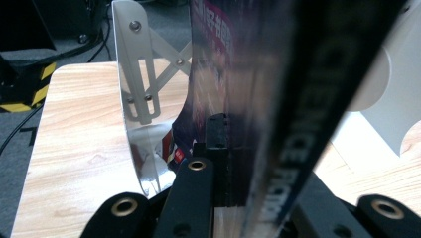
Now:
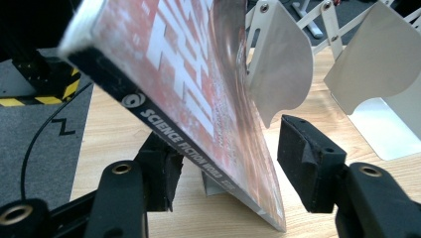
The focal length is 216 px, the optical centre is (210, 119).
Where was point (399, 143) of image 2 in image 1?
[371, 153]
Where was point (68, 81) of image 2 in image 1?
[36, 86]
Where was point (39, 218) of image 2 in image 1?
on the gripper
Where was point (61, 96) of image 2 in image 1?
[29, 103]
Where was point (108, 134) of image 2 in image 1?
[59, 162]
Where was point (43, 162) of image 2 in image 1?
[11, 176]
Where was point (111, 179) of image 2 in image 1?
on the gripper
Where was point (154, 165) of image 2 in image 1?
on the gripper
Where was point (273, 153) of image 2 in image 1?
hidden
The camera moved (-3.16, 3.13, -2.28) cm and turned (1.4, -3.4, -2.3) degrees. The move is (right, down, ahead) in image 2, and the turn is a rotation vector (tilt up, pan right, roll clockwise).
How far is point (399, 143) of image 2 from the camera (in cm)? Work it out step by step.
Match in image 1: (371, 153)
Lens distortion: small
Corrected for the turn = (371, 153) rotated by (-1.4, 3.4, 2.3) degrees = (391, 167)
Shift in y = 167 - 143 = 24 px
Pixels from centre = 167 - 119 = 48 px
Depth = (focal length * move down - pixels from centre * move ahead) / shift = (216 * 3.13 - 48 * (-2.28)) / 24 = (676.08 - (-109.44)) / 24 = 785.52 / 24 = 32.7 cm
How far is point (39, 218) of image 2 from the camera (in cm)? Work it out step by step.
Match in image 1: it moves with the camera, so can't triangulate
Depth by eye ~ 5.1 cm
